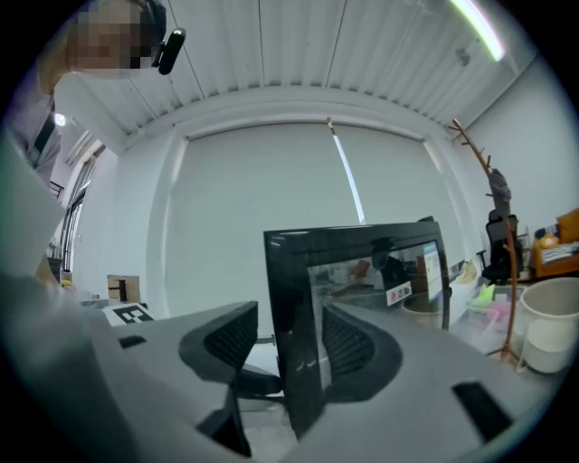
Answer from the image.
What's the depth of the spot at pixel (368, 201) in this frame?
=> About 114.6 centimeters
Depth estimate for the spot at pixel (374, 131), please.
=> About 137.8 centimeters
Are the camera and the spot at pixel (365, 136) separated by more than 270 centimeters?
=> No
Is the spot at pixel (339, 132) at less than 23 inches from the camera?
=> No
